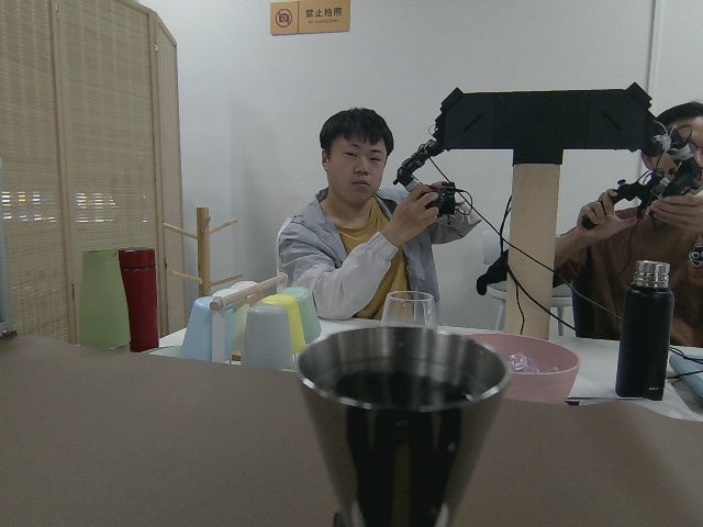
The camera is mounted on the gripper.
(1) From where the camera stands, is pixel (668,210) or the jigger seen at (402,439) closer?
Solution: the jigger seen at (402,439)
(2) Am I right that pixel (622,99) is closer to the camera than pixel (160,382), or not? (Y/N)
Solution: N
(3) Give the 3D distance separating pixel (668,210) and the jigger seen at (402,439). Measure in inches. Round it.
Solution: about 47 inches
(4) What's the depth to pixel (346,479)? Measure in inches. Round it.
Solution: about 5 inches
